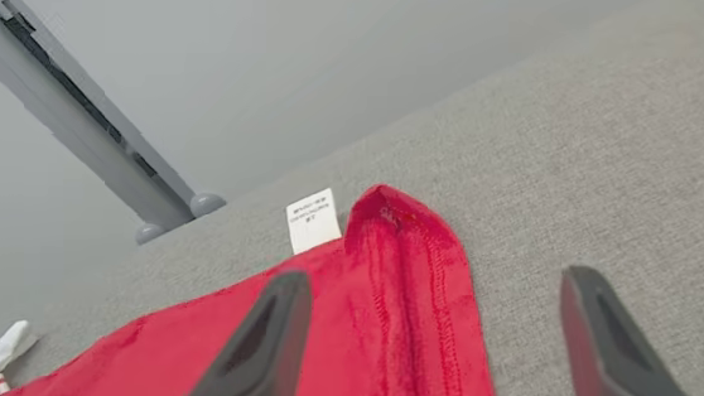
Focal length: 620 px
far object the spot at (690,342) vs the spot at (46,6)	the spot at (46,6)
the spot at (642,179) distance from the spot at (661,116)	4.5cm
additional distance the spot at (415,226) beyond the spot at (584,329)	18.0cm
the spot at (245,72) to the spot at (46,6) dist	18.1cm
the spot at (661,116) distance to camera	26.9cm
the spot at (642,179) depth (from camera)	24.2cm
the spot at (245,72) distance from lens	64.6cm
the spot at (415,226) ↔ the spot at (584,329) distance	18.1cm
